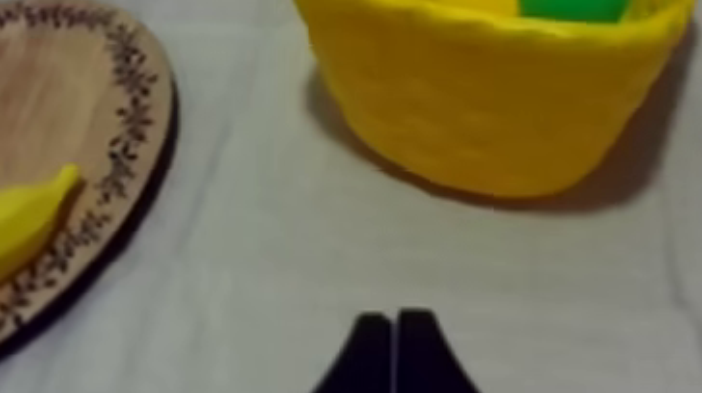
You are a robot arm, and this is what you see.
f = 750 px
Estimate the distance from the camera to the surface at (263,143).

37.2 cm.

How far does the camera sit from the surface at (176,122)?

38.7 cm.

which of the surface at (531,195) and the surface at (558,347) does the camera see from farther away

The surface at (531,195).

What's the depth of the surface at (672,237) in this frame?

31.2 cm.

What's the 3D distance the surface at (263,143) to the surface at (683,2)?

21.0 cm.

